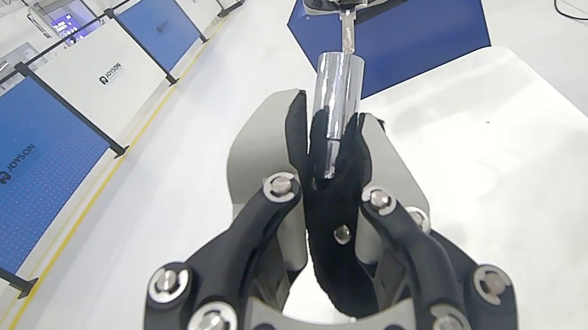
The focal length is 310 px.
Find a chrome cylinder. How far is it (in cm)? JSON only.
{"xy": [338, 69], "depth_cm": 12.4}
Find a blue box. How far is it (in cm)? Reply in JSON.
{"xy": [442, 24], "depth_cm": 67.8}
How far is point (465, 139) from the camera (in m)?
0.503
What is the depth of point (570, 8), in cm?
155.9
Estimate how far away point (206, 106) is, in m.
3.023
